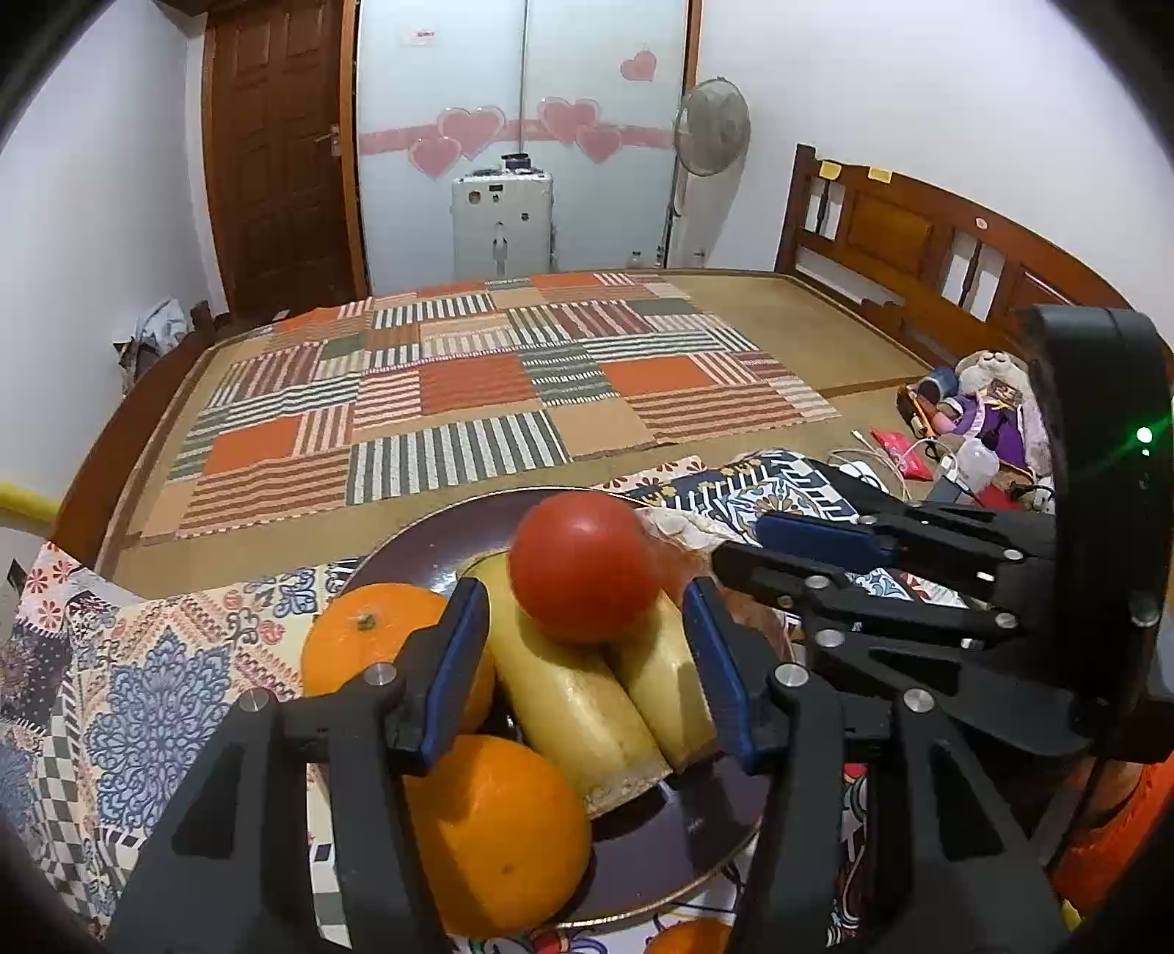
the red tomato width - 1.7 inches.
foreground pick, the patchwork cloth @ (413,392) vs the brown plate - The brown plate.
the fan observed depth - 49.8 inches.
